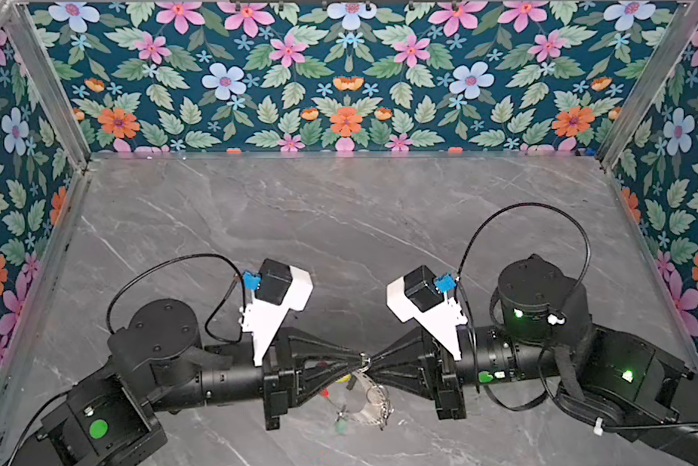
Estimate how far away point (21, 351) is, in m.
0.984
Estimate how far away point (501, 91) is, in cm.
114.2
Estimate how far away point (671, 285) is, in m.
1.072
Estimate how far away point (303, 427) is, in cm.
86.4
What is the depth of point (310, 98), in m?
1.163
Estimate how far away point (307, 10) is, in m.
1.002
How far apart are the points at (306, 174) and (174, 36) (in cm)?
39.0
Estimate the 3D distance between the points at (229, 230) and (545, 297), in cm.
73.1
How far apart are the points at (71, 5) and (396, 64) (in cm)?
61.2
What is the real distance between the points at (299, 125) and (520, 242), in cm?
52.0
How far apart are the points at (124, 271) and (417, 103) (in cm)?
68.1
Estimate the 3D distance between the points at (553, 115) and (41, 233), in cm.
110.2
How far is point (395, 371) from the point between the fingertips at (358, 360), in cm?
5.7
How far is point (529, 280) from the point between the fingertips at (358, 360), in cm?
18.3
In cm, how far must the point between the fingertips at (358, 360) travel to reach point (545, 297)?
19.0
